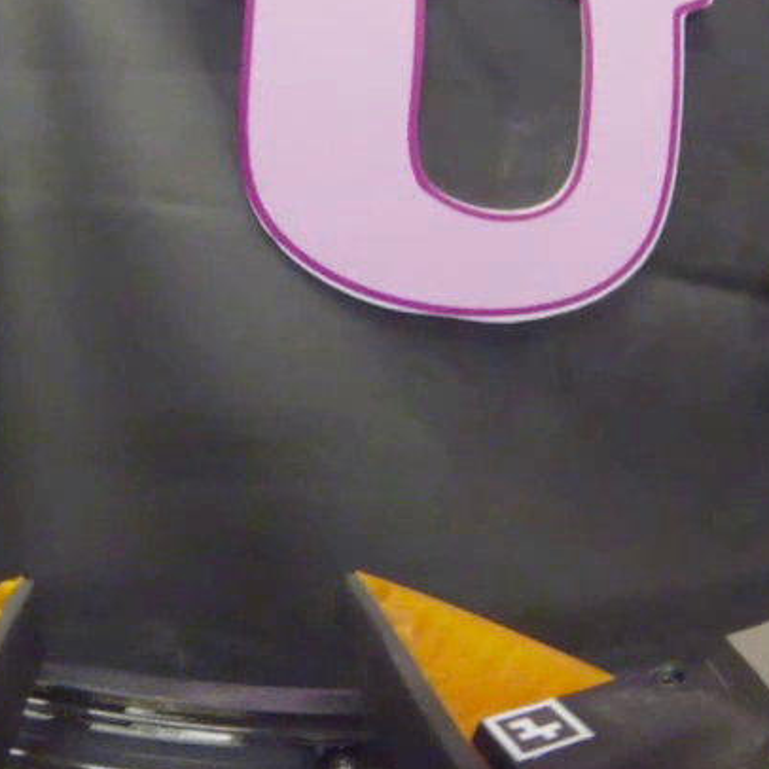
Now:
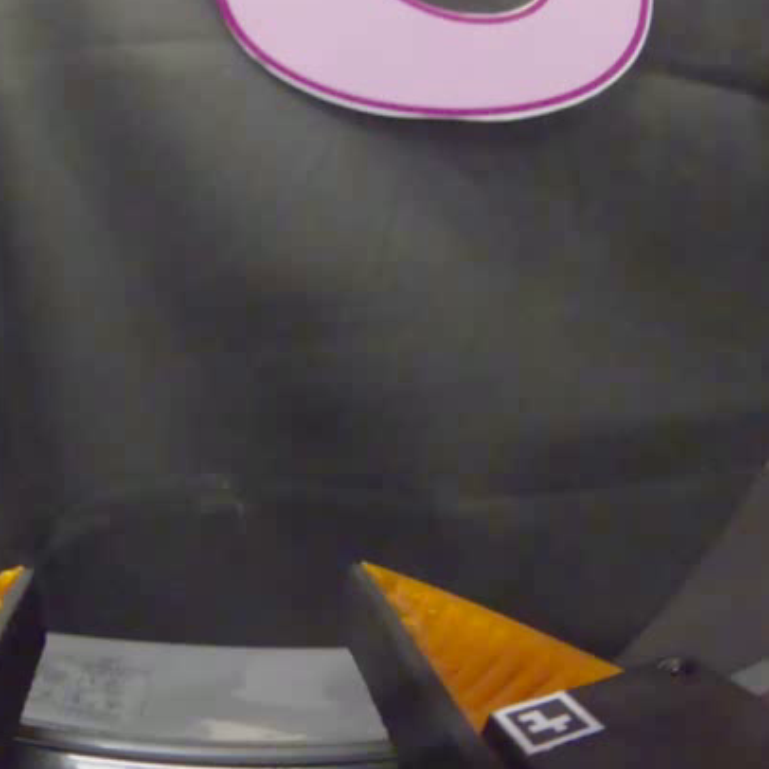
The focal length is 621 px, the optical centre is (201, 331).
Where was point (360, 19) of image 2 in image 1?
[378, 204]
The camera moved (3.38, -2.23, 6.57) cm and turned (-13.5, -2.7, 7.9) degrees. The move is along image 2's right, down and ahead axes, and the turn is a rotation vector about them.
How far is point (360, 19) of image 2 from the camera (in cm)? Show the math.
Match in image 1: (378, 204)
Lens distortion: too large to triangulate
Estimated depth ≈ 23.7 cm
